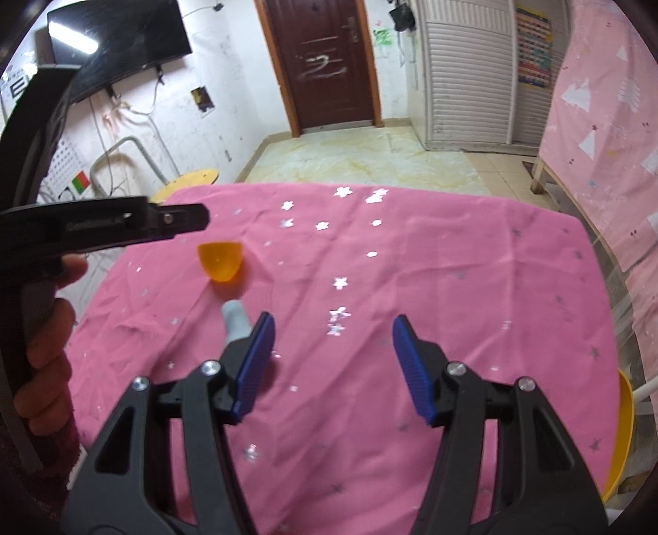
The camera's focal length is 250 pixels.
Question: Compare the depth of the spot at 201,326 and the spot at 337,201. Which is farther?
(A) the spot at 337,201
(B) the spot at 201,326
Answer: A

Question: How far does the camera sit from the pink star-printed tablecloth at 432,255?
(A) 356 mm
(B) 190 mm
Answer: B

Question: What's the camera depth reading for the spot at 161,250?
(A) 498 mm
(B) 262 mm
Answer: B

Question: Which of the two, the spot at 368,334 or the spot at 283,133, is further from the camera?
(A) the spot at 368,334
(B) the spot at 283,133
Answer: B

